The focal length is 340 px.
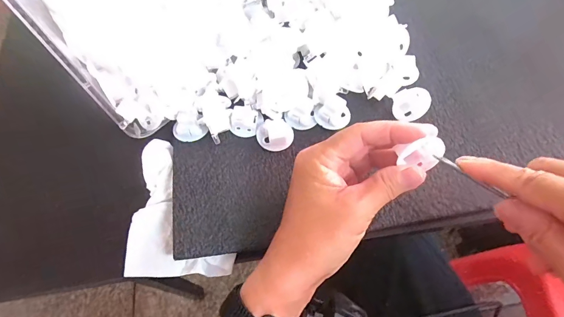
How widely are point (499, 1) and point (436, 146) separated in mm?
370

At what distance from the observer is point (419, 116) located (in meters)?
0.306

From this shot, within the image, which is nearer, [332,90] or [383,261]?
[332,90]

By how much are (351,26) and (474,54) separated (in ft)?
0.889

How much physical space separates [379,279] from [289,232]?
0.231 meters

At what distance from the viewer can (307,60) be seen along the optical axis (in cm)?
31.8

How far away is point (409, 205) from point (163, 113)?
225 millimetres

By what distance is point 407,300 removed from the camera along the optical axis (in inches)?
15.53

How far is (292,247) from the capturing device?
224mm

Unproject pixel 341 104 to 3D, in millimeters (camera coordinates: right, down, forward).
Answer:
(55, -50, 313)

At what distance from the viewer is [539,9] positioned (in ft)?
1.444

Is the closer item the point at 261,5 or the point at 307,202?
the point at 307,202

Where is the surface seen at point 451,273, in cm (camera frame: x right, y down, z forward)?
(19.9, 13.5, 40.2)

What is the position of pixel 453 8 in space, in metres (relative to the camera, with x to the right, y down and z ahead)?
(0.253, -0.222, 0.505)

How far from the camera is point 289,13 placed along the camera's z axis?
348 mm

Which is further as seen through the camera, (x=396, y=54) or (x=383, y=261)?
(x=383, y=261)

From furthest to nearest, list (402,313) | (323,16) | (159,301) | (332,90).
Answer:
(159,301) > (402,313) > (323,16) > (332,90)

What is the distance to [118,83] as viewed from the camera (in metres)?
0.306

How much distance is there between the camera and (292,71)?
1.046 feet

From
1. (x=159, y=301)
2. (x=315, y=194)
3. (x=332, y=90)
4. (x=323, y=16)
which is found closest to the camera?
(x=315, y=194)

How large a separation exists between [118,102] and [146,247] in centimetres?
12.7

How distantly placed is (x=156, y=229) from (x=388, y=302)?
27.7 centimetres

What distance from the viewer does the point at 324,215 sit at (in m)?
0.220
